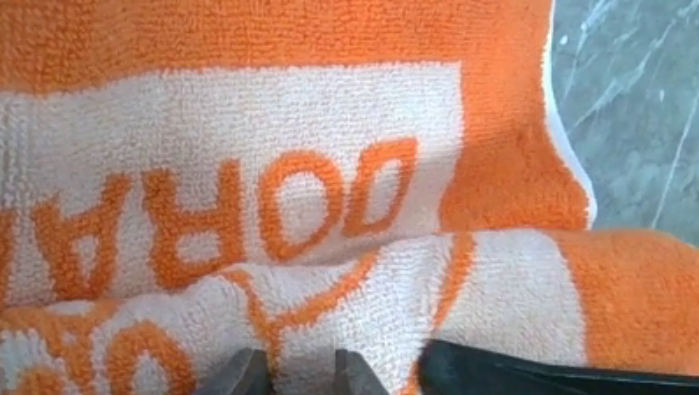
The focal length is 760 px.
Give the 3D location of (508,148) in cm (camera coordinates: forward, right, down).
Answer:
(23.8, 4.9, -1.5)

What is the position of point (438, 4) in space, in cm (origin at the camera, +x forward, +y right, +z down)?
(20.8, 2.3, -5.1)

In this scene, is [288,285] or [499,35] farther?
[499,35]

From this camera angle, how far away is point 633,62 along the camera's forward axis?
32.0 centimetres

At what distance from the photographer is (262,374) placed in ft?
0.446

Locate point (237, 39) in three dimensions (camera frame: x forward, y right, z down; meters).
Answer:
(0.167, -0.024, -0.034)

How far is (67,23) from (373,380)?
85mm

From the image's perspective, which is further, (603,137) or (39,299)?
(603,137)

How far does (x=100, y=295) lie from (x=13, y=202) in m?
0.026

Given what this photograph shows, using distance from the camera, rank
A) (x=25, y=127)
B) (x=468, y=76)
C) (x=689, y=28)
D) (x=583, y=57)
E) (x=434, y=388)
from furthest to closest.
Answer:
1. (x=689, y=28)
2. (x=583, y=57)
3. (x=468, y=76)
4. (x=434, y=388)
5. (x=25, y=127)

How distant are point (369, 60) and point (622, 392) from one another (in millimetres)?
99

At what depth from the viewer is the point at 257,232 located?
17.5 cm

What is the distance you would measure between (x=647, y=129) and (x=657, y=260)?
15.8cm

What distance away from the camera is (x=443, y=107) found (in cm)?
21.7

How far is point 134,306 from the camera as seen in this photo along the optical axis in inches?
5.65

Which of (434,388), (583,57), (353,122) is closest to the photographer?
(434,388)

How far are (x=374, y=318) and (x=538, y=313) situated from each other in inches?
1.80

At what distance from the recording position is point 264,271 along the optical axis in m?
0.157

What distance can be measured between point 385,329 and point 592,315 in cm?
5.8

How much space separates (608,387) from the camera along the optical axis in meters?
0.163

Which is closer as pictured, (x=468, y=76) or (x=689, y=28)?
(x=468, y=76)

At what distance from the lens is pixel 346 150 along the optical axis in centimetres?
19.2

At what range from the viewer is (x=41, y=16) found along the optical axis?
0.454ft
